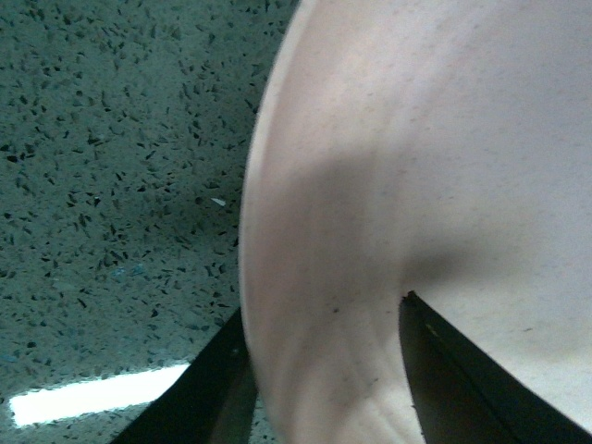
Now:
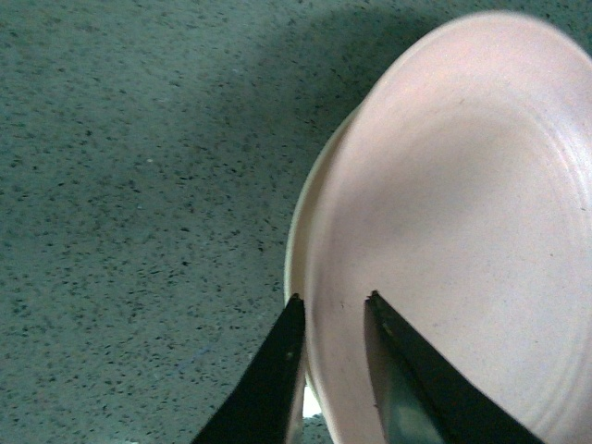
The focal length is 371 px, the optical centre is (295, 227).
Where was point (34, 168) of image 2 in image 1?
out of view
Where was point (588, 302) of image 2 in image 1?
out of view
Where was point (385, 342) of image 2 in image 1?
on the gripper
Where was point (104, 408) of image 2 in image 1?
out of view
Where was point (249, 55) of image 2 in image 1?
out of view
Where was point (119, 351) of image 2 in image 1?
out of view
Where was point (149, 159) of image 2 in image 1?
out of view
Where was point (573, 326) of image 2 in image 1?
out of view
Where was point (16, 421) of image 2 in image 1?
out of view
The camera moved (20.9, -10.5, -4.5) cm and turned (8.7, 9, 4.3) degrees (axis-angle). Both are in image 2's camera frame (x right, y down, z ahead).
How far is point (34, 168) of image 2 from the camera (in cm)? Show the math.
In image 1: out of view, so can't triangulate
Depth by eye ≈ 17.0 cm
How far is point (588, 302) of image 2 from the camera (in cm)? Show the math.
In image 1: out of view, so can't triangulate
Depth by eye ≈ 18.8 cm
